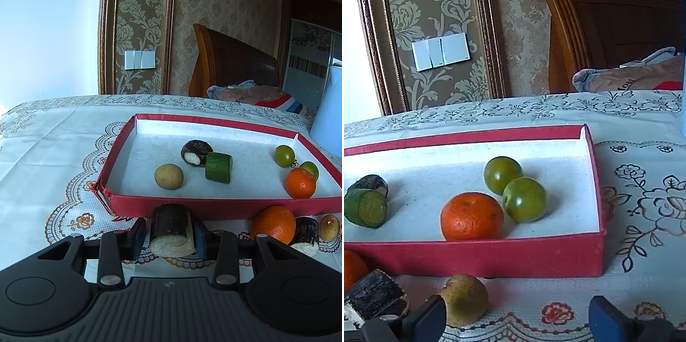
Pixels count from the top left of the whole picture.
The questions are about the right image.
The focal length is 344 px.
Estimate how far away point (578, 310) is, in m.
0.186
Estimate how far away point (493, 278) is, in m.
0.216
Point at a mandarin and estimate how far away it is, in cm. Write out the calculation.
Location: (472, 217)
Edge pixels: (440, 217), (505, 215)
Size in the image = sqrt((505 - 440)^2 + (217 - 215)^2) = 65 px
Actual size ≈ 4.5 cm
Depth = focal length * actual size / size in the image = 344 * 4.5 / 65 = 23.8 cm
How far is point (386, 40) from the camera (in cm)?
80.2
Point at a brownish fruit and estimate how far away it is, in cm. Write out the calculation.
Location: (463, 299)
Edge pixels: (459, 274), (471, 324)
Size in the image = sqrt((471 - 459)^2 + (324 - 274)^2) = 51 px
Actual size ≈ 2.8 cm
Depth = focal length * actual size / size in the image = 344 * 2.8 / 51 = 18.9 cm
